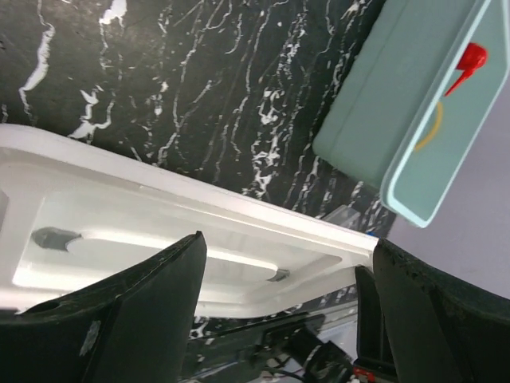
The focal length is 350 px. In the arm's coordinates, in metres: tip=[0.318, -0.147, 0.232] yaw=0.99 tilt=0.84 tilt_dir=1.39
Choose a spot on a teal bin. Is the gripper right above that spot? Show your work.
Teal bin: pixel (378, 123)
Where the gripper would land: (97, 113)
Error right in the picture ≈ 0.276 m
Error up in the picture ≈ -0.061 m
Picture right, in the arm's axes = (cos(yaw), sin(yaw)) = (cos(0.99), sin(0.99)) = (0.549, 0.836)
Picture up, in the arm's axes = (-sin(yaw), cos(yaw)) = (-0.836, 0.549)
Move = error right × picture right + error up × picture up = 0.276 × (0.549, 0.836) + (-0.061) × (-0.836, 0.549) = (0.203, 0.197) m
Goal = tip + move = (0.318, -0.147) + (0.203, 0.197) = (0.521, 0.050) m
Distance to move = √(0.203² + 0.197²) = 0.283 m
Lined up (within 0.02 m)? 0.283 ≥ 0.02, so no
